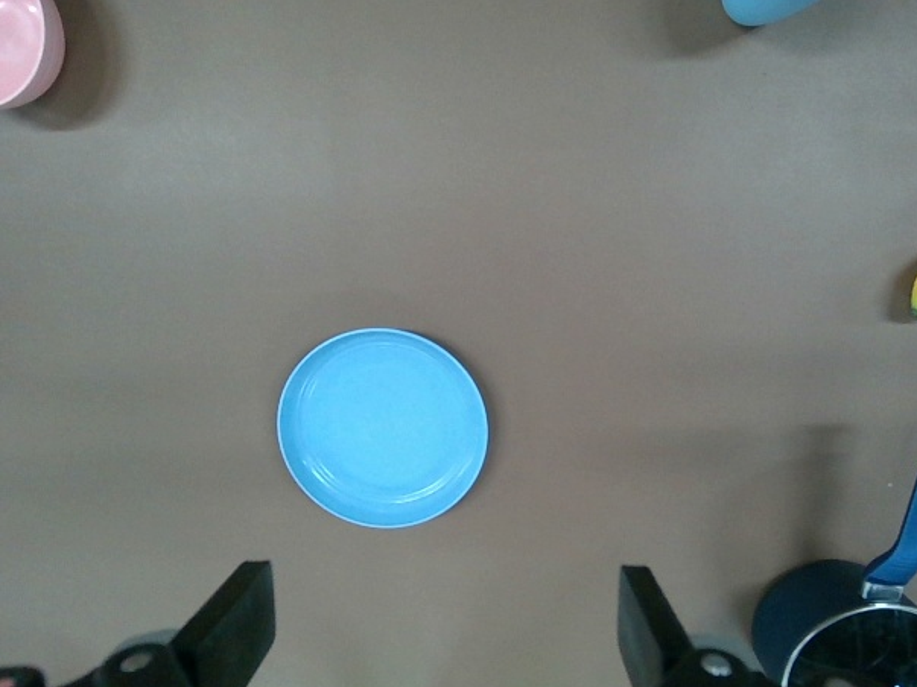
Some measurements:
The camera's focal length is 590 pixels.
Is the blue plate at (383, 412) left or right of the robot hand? Left
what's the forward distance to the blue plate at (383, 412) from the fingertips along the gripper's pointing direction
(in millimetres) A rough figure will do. Roughly 404 mm
